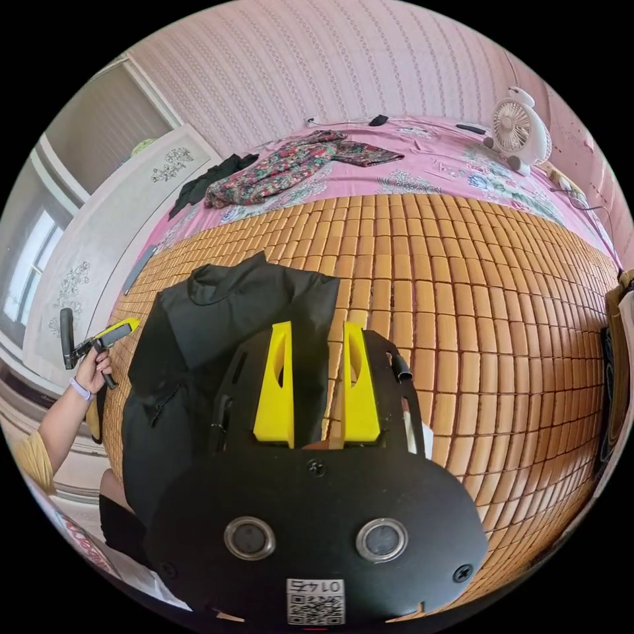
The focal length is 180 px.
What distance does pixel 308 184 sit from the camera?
1.220ft

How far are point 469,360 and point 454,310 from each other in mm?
56

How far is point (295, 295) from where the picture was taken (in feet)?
0.717

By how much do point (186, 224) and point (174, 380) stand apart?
0.696 meters

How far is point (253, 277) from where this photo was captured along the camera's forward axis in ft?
0.840

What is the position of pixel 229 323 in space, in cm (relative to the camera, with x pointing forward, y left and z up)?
(25.2, 12.9, 0.1)

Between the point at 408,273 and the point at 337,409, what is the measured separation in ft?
0.558

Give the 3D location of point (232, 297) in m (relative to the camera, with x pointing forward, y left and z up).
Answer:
(0.266, 0.131, 0.041)

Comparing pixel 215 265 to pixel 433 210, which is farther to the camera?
pixel 215 265

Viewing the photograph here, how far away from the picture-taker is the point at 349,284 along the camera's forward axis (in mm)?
217

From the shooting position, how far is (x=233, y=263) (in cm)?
31.9

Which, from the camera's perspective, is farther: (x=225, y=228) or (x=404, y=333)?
(x=225, y=228)

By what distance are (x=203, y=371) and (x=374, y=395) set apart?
256mm

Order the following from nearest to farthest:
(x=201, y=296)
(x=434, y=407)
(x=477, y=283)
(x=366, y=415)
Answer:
1. (x=366, y=415)
2. (x=434, y=407)
3. (x=477, y=283)
4. (x=201, y=296)

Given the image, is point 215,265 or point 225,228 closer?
point 215,265

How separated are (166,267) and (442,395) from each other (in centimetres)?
73.0

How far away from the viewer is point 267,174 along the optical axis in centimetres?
39.6

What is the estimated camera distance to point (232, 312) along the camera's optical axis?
0.257 metres

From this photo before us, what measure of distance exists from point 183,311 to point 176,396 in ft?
0.519

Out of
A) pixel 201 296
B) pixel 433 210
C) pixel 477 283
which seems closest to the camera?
pixel 477 283

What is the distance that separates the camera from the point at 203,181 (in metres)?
0.724

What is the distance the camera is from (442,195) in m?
0.235

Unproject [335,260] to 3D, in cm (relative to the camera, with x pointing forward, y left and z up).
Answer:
(24.0, -2.3, 8.5)
